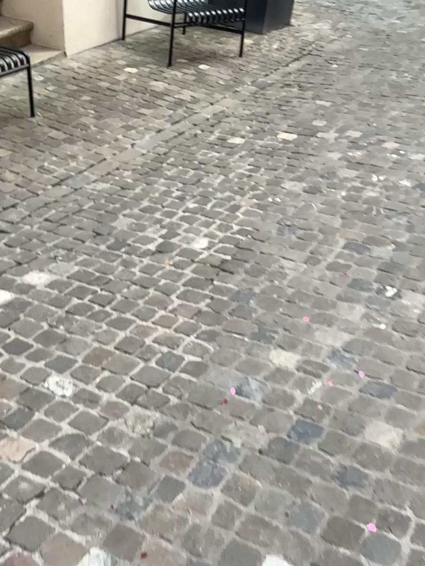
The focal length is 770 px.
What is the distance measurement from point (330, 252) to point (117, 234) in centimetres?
93

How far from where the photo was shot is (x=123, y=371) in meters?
2.50

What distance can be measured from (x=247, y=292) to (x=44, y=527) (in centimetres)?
135

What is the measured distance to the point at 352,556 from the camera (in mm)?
1848

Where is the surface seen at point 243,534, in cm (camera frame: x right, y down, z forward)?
(8, 62, 190)

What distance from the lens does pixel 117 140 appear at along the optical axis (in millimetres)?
4511

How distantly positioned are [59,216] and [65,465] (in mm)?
1715

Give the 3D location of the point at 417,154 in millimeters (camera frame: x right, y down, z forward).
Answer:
(1135, -711, 4411)

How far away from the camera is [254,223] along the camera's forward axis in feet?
11.7

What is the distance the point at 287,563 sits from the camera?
1824 millimetres

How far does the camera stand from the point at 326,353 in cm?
261

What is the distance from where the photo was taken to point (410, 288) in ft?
9.93

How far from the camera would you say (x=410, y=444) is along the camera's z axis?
2211 millimetres

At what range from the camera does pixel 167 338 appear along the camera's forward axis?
2678mm

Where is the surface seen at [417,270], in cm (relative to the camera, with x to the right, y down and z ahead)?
(82, -5, 316)

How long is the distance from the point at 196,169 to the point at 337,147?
0.88 meters

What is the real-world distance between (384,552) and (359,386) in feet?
2.22
